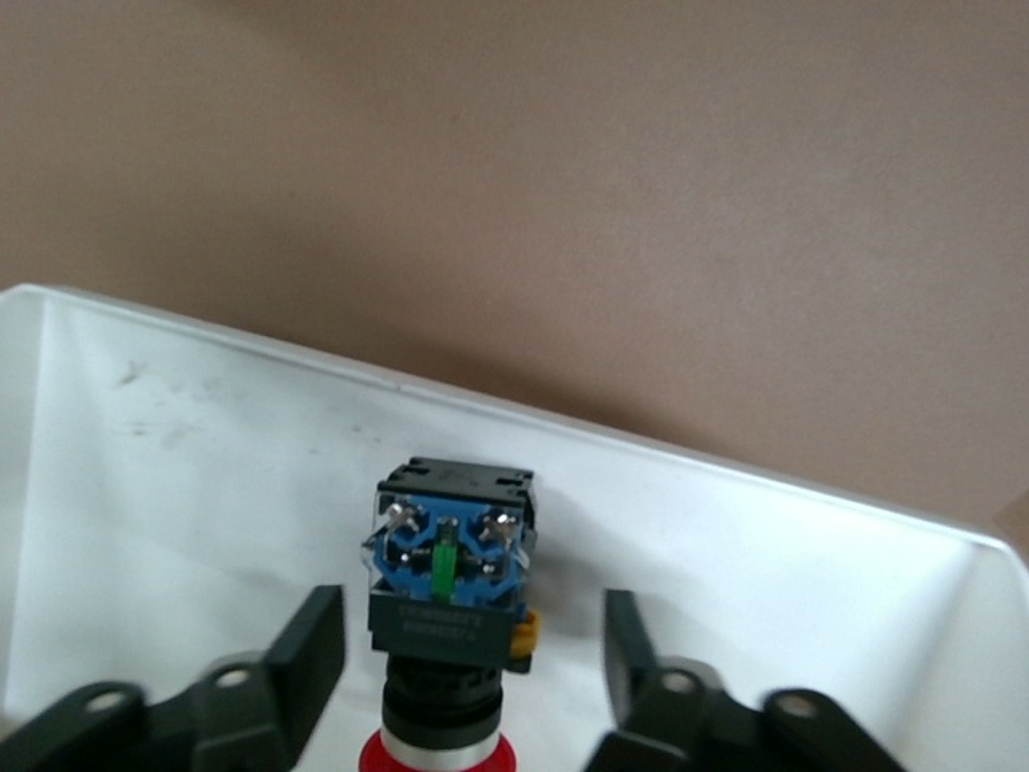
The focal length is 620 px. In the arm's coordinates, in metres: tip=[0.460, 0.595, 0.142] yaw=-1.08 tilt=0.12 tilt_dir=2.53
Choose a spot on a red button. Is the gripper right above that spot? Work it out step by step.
Red button: at (452, 602)
Going straight down, the gripper lands at: (477, 615)
Error right in the image ≈ -0.003 m
Error up in the image ≈ 0.011 m
Image right, in the arm's axes = (cos(yaw), sin(yaw)) = (cos(-1.08), sin(-1.08)) = (0.471, -0.882)
Image up, in the arm's axes = (-sin(yaw), cos(yaw)) = (0.882, 0.471)
Move = error right × image right + error up × image up = -0.003 × (0.471, -0.882) + 0.011 × (0.882, 0.471) = (0.008, 0.008) m
Goal = tip + move = (0.460, 0.595) + (0.008, 0.008) = (0.468, 0.603) m
Distance to move = √(0.008² + 0.008²) = 0.011 m
Lined up (within 0.02 m)? 0.011 < 0.02, so yes
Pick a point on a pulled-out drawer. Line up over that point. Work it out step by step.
Pulled-out drawer: at (192, 484)
Going straight down, the gripper lands at: (477, 615)
Error right in the image ≈ -0.090 m
Error up in the image ≈ 0.027 m
Image right, in the arm's axes = (cos(yaw), sin(yaw)) = (cos(-1.08), sin(-1.08)) = (0.471, -0.882)
Image up, in the arm's axes = (-sin(yaw), cos(yaw)) = (0.882, 0.471)
Move = error right × image right + error up × image up = -0.090 × (0.471, -0.882) + 0.027 × (0.882, 0.471) = (-0.019, 0.092) m
Goal = tip + move = (0.460, 0.595) + (-0.019, 0.092) = (0.441, 0.687) m
Distance to move = √((-0.019)² + 0.092²) = 0.094 m
Lined up to begin with (within 0.02 m)? 0.094 ≥ 0.02, so no
